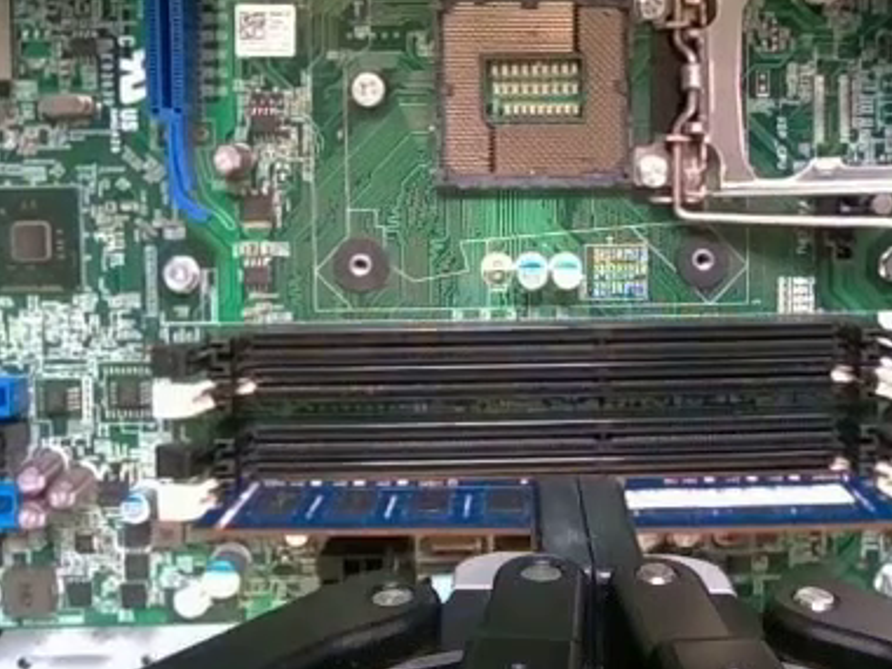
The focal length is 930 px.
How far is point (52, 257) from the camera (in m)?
0.202
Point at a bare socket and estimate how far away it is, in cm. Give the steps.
Position in the image: (534, 88)
Edge pixels: (534, 1), (534, 186)
Apparent size = 186 - 1 = 185 px
Real size ≈ 4.0 cm
Depth = focal length × real size / apparent size = 930 × 4.0 / 185 = 20.1 cm
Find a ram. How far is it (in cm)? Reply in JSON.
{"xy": [487, 505], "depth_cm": 18.6}
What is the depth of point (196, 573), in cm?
20.6
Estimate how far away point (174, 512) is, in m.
0.187
